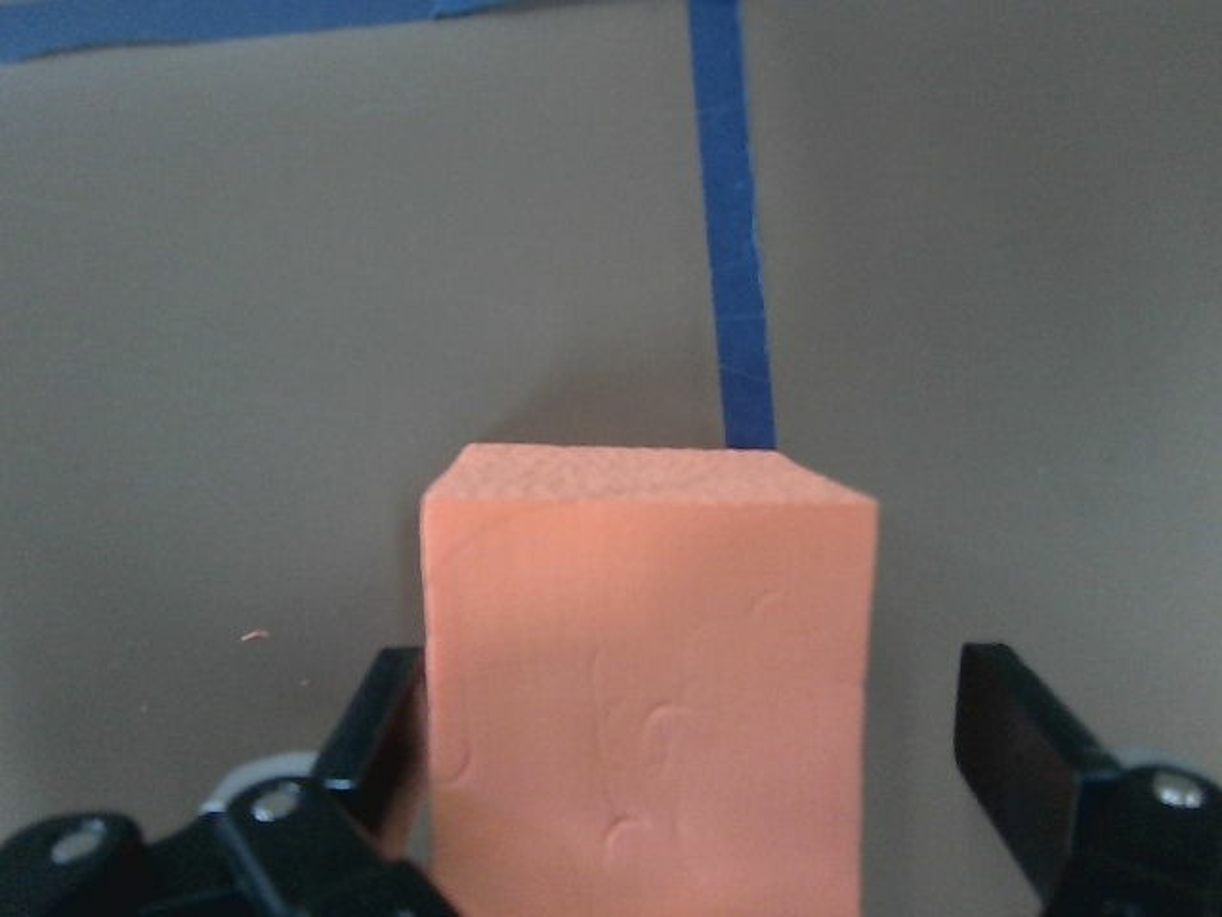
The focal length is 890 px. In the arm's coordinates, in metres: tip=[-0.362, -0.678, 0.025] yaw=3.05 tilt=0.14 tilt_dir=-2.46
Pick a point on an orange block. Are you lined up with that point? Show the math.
Orange block: pixel (646, 616)
Where the gripper would land: (691, 672)
Error right in the image ≈ -0.012 m
Error up in the image ≈ 0.023 m
Image right, in the arm's axes = (cos(yaw), sin(yaw)) = (cos(3.05), sin(3.05)) = (-0.996, 0.091)
Image up, in the arm's axes = (-sin(yaw), cos(yaw)) = (-0.091, -0.996)
Move = error right · image right + error up · image up = -0.012 · (-0.996, 0.091) + 0.023 · (-0.091, -0.996) = (0.010, -0.024) m
New position = tip + move = (-0.362, -0.678) + (0.010, -0.024) = (-0.352, -0.702) m
Length of the move = √(0.010² + (-0.024)²) = 0.026 m
Lined up (within 0.02 m)? 0.026 ≥ 0.02, so no
